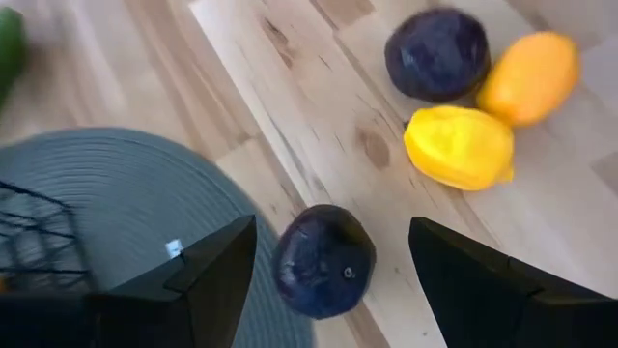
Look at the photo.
1. If the right half of the photo were blacked out, could you still see the part of the black basket at column 43, row 265?
yes
2. When laying out callouts, which side of the dark purple plum at column 436, row 49, right or left, is nearer the gripper?
left
3. Using clock directions with 12 straight ahead, is the orange-yellow fruit at column 526, row 88 nearer 9 o'clock or 3 o'clock for someone in front of the camera facing it?
9 o'clock
